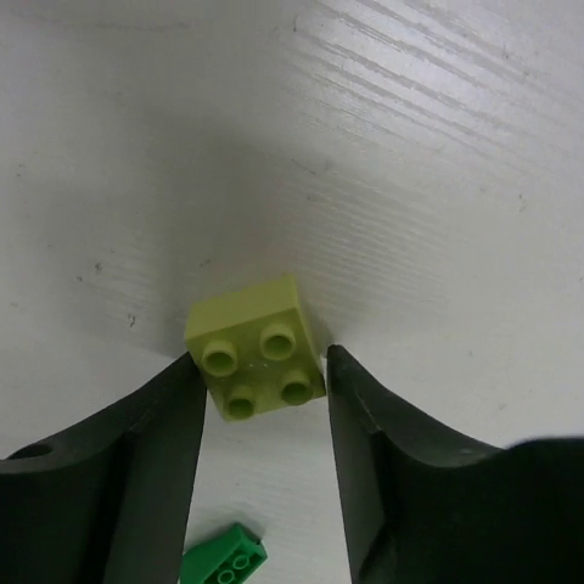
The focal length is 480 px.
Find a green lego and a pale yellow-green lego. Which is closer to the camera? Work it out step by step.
Green lego: pixel (228, 559), depth ≈ 18.7 cm
Pale yellow-green lego: pixel (250, 343), depth ≈ 12.9 cm
Depths: 12.9 < 18.7
Answer: pale yellow-green lego
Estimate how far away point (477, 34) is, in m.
0.113
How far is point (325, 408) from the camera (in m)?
0.166
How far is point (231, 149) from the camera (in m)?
0.122
